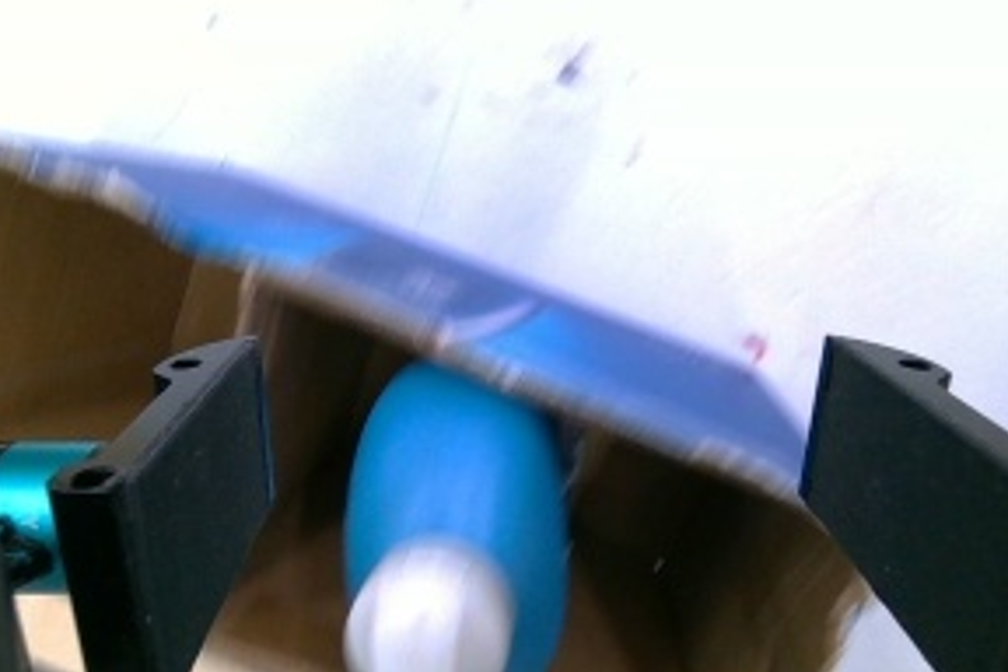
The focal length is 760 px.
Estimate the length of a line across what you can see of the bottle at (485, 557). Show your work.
Actual size ≈ 5.1 cm
Opposite edges: (347, 554), (563, 560)
Size in pixels = √((563 - 347)² + (560 - 554)²) = 216 px
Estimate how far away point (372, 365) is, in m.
0.329
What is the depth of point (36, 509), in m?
0.075
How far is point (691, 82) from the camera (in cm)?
30.2
